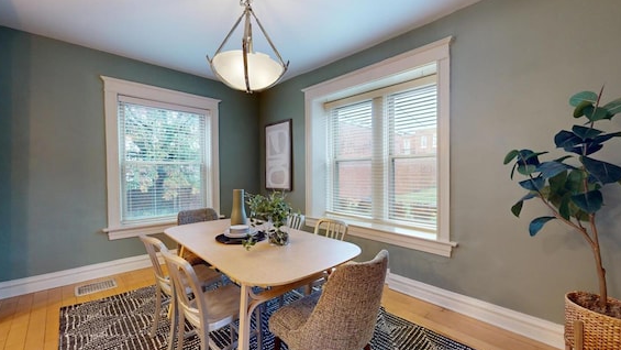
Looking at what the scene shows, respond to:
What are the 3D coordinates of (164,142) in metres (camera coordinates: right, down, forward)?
(-1.91, -0.43, 3.62)

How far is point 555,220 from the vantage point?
1809 mm

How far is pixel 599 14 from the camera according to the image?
5.41 feet

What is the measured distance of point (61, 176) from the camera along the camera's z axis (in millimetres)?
2944

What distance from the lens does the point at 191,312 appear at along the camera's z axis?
4.86ft

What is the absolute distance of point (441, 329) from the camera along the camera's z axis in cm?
205

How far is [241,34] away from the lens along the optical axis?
9.00 ft

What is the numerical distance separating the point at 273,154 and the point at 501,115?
2.98 metres

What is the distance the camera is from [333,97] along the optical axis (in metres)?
3.48

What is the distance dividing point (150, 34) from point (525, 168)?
3.40 m

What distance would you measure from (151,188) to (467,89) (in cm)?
371

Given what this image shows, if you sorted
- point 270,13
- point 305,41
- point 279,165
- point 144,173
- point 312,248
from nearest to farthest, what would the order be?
point 312,248
point 270,13
point 305,41
point 144,173
point 279,165

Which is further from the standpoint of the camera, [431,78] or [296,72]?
[296,72]

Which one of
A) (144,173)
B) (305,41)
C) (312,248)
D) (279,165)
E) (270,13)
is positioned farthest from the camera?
(279,165)

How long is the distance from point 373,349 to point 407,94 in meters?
2.38

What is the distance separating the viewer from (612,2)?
5.27 feet

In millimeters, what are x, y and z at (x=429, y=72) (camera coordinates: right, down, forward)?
(1166, -1004, 2608)

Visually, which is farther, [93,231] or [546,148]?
[93,231]

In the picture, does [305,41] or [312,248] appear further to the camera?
[305,41]

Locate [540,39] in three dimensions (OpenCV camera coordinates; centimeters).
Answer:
(164, -96, 187)

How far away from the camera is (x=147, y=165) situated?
3488 millimetres

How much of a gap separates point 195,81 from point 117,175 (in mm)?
1567

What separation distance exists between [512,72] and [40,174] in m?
4.42
